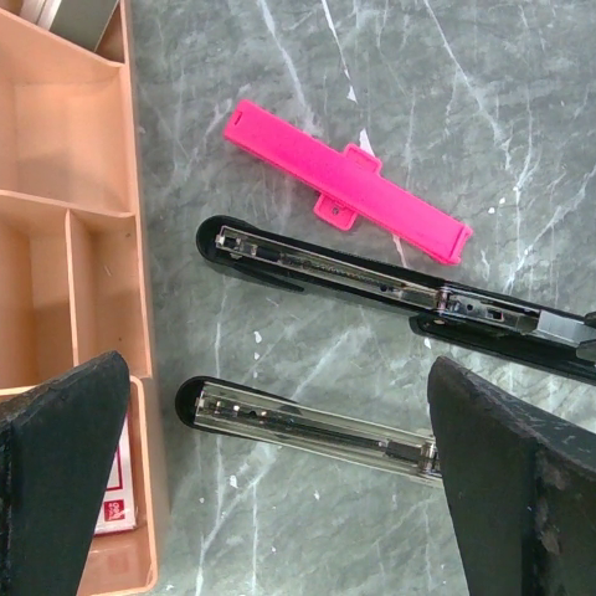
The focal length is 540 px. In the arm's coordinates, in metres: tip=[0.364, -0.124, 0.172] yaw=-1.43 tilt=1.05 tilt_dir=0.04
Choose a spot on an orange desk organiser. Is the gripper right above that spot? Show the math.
Orange desk organiser: pixel (30, 226)
Spot straight below the gripper: (237, 373)
Gap right in the picture ~ -0.106 m
Gap up in the picture ~ 0.069 m
Picture right, in the arm's axes = (cos(yaw), sin(yaw)) = (cos(-1.43), sin(-1.43)) = (0.140, -0.990)
Picture up, in the arm's axes = (-sin(yaw), cos(yaw)) = (0.990, 0.140)
Move = gap right * picture right + gap up * picture up = -0.106 * (0.140, -0.990) + 0.069 * (0.990, 0.140) = (0.053, 0.115) m
Target = tip + move = (0.364, -0.124) + (0.053, 0.115) = (0.417, -0.009) m
Distance to move = sqrt(0.053**2 + 0.115**2) = 0.127 m
Lined up (within 0.02 m)? 0.127 >= 0.02, so no
